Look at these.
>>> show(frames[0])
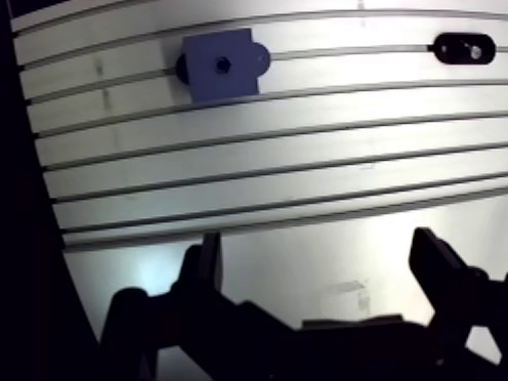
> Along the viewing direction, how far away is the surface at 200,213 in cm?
54.8 cm
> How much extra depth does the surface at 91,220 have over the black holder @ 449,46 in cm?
8.2 cm
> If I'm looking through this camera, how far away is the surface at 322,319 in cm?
60.7 cm
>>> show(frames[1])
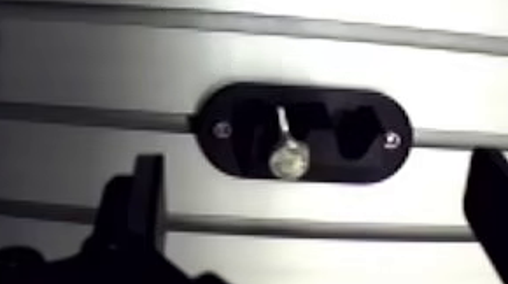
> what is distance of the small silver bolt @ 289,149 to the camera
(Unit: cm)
27.7 cm
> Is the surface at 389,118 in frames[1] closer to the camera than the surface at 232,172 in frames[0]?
Yes
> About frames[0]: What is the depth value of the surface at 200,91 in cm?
41.7 cm
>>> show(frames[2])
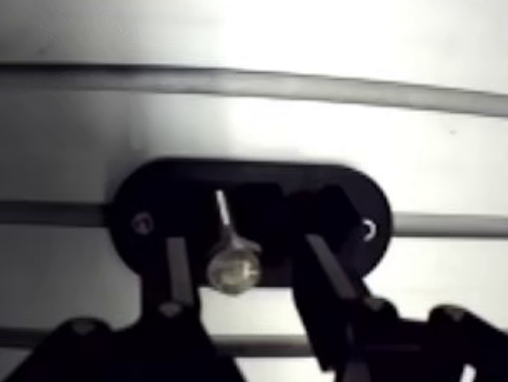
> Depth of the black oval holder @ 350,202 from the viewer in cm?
21.9 cm
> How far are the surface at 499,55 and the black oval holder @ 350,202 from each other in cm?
9.5 cm
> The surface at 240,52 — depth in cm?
22.6 cm
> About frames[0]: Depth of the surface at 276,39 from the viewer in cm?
46.6 cm
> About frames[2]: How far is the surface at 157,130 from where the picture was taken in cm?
22.6 cm
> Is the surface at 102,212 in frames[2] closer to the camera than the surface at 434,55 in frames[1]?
Yes
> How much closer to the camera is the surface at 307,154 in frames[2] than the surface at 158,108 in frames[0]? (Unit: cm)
25.7 cm
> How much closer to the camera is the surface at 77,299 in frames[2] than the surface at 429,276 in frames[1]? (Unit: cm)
11.9 cm
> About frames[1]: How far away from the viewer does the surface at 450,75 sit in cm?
32.8 cm
